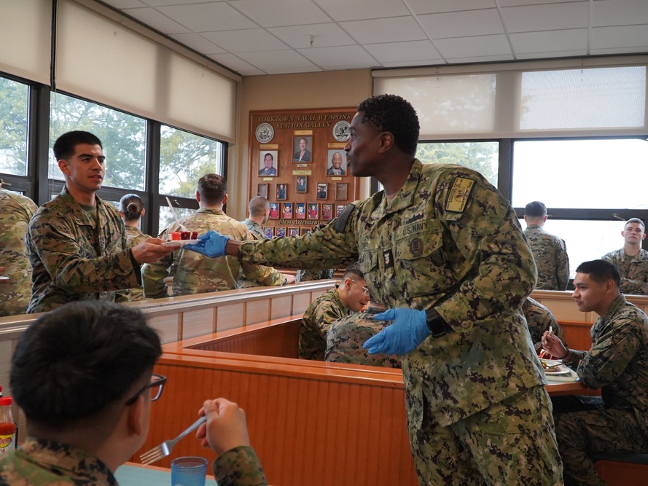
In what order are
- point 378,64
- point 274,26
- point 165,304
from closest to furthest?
point 165,304
point 274,26
point 378,64

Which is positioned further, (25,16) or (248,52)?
(248,52)

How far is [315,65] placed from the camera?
23.8 ft

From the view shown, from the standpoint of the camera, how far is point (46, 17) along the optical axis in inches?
196

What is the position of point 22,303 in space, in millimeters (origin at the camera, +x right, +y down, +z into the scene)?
(-1706, 343, 3431)

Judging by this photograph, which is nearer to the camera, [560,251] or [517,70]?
[560,251]

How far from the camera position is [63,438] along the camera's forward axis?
0.74 meters

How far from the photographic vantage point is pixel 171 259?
3.67 metres

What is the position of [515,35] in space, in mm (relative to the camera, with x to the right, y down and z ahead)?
(1901, -2059, 5912)

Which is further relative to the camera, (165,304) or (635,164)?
(635,164)

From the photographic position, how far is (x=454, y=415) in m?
1.50

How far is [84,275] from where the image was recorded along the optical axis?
2.20 meters

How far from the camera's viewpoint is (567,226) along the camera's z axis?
6788mm

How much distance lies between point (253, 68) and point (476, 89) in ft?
9.00

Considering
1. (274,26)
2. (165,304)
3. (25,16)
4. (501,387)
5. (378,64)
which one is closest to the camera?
(501,387)

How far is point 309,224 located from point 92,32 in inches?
133

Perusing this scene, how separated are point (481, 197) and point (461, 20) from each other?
464cm

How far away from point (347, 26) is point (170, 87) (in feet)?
6.83

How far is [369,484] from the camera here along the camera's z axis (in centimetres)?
206

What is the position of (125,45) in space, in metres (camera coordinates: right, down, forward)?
(-1.93, -1.92, 5.86)

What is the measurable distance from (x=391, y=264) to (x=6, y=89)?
4353 millimetres

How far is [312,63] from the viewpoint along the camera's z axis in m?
7.16

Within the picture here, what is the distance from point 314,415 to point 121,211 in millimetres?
3362
